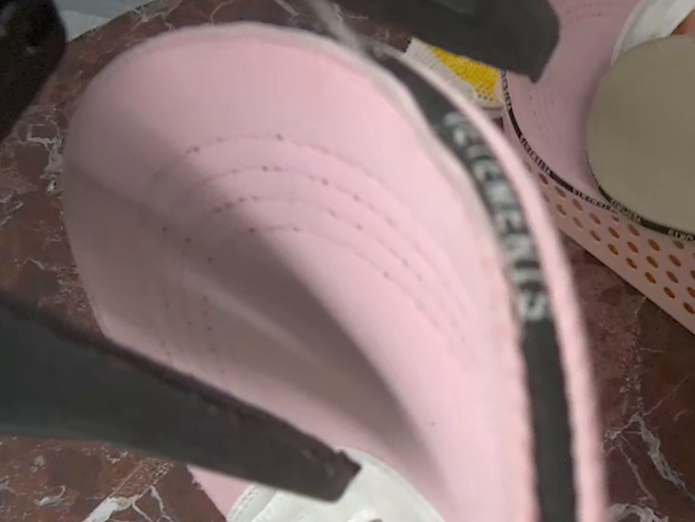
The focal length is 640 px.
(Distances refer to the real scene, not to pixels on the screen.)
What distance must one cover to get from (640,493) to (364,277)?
28.6cm

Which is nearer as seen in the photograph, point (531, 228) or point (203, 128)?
point (531, 228)

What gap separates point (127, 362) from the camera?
0.083 m

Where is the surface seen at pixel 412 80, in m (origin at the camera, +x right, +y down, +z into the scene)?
(0.007, -0.017, 0.069)

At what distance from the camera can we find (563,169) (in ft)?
1.017

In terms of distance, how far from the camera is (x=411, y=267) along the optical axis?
0.079 meters

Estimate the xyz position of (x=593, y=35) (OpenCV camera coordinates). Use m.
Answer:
(0.138, -0.119, 0.359)

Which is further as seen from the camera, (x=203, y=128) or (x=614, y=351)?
(x=614, y=351)

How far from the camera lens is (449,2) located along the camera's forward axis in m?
0.130

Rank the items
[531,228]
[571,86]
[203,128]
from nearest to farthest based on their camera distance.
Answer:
[531,228] < [203,128] < [571,86]

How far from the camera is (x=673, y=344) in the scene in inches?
13.86

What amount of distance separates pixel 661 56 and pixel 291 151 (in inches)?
12.71

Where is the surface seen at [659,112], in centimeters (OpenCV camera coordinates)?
(16.5, -7.7, 32.7)

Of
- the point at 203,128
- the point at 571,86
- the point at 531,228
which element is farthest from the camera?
the point at 571,86

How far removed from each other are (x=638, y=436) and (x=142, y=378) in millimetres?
312

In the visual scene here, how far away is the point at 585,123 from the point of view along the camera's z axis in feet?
1.108

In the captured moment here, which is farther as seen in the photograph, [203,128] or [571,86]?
[571,86]

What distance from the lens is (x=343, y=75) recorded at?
77mm

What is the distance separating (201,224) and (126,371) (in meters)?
0.031

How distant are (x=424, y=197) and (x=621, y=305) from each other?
0.350 meters

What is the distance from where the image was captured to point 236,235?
0.106m

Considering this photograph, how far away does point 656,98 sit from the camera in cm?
33.1

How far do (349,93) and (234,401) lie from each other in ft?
0.128
